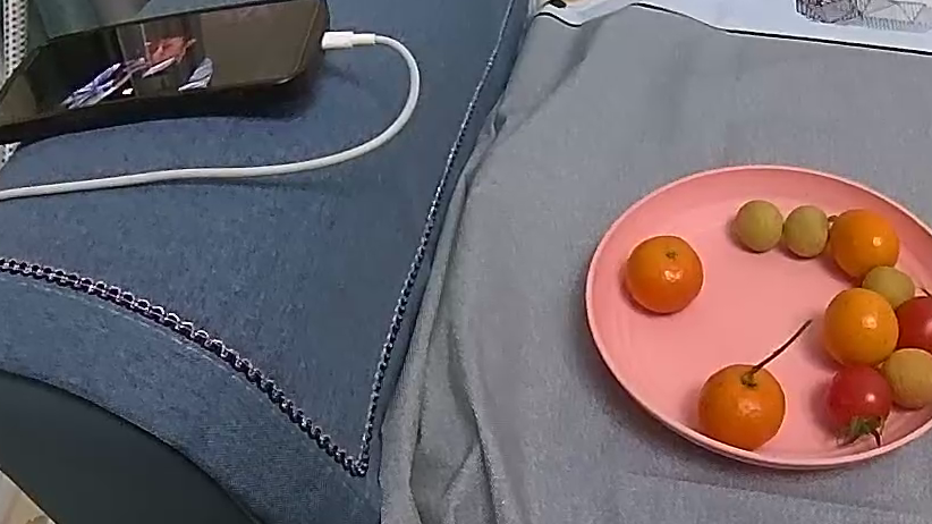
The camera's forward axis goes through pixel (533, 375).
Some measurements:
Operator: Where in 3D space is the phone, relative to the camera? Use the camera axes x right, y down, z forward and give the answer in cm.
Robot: (-12.1, -13.1, 33.8)
